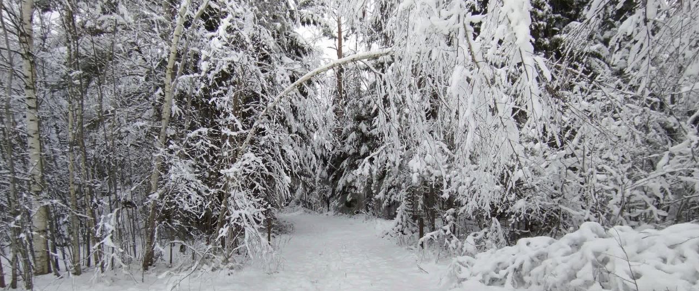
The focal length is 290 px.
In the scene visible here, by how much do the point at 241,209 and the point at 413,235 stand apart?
16.4 ft

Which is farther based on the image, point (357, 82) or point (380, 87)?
point (357, 82)

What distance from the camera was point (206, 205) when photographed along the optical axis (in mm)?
5091

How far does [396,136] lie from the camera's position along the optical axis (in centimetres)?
315

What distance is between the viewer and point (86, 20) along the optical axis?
188 inches

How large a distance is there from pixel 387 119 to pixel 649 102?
131 inches

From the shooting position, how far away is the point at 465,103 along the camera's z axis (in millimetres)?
1873

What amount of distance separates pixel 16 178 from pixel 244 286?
349 centimetres

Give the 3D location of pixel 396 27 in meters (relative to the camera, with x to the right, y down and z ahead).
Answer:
(0.34, -0.87, 2.15)

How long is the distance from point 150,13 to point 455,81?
5.55 metres

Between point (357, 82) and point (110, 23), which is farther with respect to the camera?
point (110, 23)

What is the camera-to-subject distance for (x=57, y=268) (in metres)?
4.86

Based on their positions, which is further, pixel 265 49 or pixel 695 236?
pixel 265 49

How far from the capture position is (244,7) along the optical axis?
16.8 ft

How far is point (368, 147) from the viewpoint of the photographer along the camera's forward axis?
13.4m

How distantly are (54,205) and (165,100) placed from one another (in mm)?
2748

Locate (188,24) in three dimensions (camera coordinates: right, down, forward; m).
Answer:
(-3.28, -2.47, 5.98)

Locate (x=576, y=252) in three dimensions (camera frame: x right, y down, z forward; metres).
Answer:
(1.99, 0.94, 2.57)

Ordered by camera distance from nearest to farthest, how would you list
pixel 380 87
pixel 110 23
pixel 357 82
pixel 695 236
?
pixel 695 236 < pixel 380 87 < pixel 357 82 < pixel 110 23

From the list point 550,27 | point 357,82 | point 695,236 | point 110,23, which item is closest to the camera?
point 695,236

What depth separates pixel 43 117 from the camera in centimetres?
530

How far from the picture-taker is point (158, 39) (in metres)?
5.09

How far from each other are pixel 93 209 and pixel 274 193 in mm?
3248
